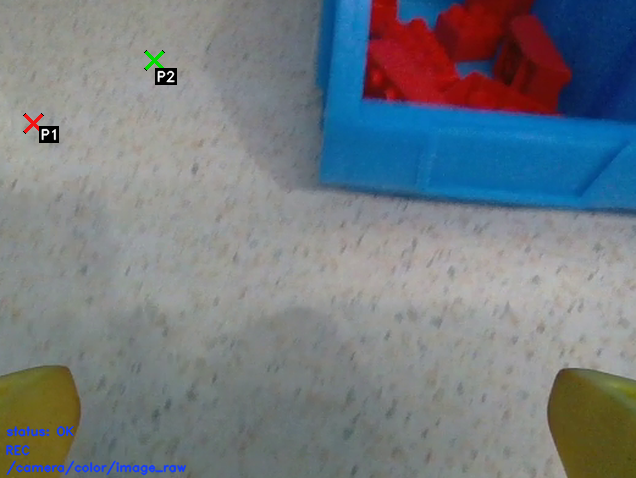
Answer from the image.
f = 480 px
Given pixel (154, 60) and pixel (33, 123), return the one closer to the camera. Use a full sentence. Looking at pixel (154, 60) and pixel (33, 123), what sits nearer the lens is pixel (33, 123).
